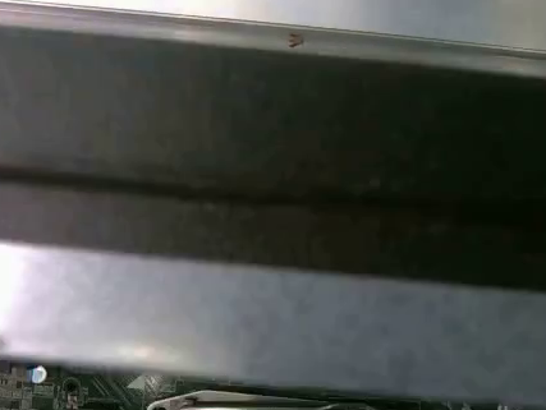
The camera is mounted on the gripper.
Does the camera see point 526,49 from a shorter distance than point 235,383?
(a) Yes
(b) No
(b)
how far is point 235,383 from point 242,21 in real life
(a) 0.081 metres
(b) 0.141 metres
(b)
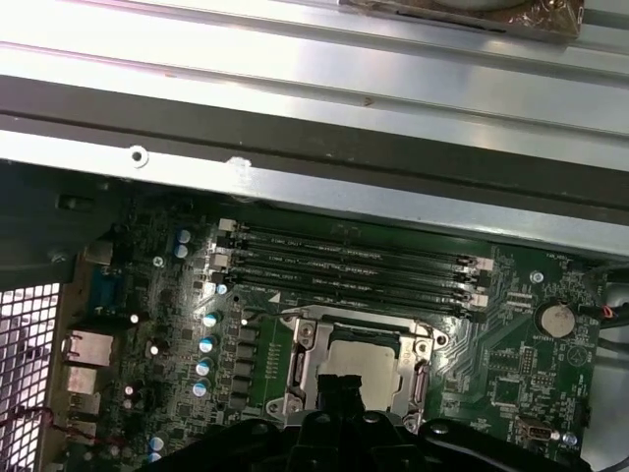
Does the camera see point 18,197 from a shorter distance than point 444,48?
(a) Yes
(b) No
(a)
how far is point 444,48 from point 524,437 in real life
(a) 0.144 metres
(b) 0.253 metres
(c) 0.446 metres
(b)
